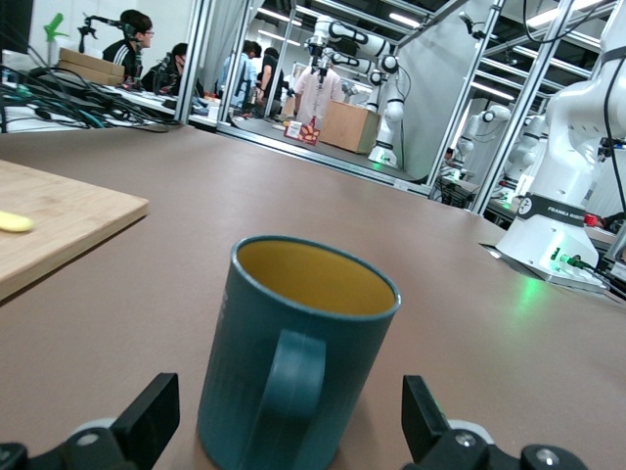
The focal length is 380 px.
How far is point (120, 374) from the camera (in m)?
0.206
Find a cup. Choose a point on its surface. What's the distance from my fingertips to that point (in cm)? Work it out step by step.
Where the fingertips would meet: pixel (292, 382), depth ≈ 16.4 cm
Cup: pixel (307, 312), depth ≈ 13.8 cm
Ahead = object depth - fingertip depth = 13.8 - 16.4 = -2.6 cm
Right of the fingertips ≈ 0.7 cm
Down from the fingertips ≈ -3.6 cm
Distance = √(ahead² + right² + down²) = √((-2.6)² + 0.7² + (-3.6)²) = 4.5 cm
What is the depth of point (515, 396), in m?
0.306
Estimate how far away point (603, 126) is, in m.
0.681
